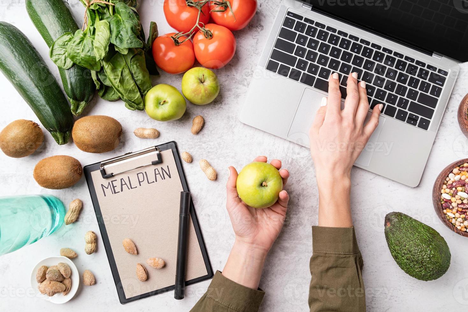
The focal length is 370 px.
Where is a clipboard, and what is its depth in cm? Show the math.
Pixel: (145, 220)
Edges: (129, 152), (163, 291)
Apparent span = √((163 − 129)² + (291 − 152)²) = 143 px
True span ≈ 23.3 cm
Depth = focal length × true span / apparent span = 370 × 23.3 / 143 = 60.3 cm
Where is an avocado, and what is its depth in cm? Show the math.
Pixel: (416, 247)
Edges: (385, 216), (443, 274)
Apparent span = √((443 − 385)² + (274 − 216)²) = 82 px
True span ≈ 12.0 cm
Depth = focal length × true span / apparent span = 370 × 12.0 / 82 = 54.1 cm
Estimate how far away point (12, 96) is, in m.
0.614
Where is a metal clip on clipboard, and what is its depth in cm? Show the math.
Pixel: (129, 157)
Edges: (99, 170), (160, 152)
Apparent span = √((160 − 99)² + (170 − 152)²) = 64 px
True span ≈ 10.4 cm
Depth = focal length × true span / apparent span = 370 × 10.4 / 64 = 60.1 cm
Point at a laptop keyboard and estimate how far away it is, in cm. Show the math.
Pixel: (362, 57)
Edges: (277, 38), (437, 99)
Apparent span = √((437 − 277)² + (99 − 38)²) = 171 px
True span ≈ 26.7 cm
Depth = focal length × true span / apparent span = 370 × 26.7 / 171 = 57.8 cm
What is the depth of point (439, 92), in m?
0.580
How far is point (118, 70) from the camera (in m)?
0.536
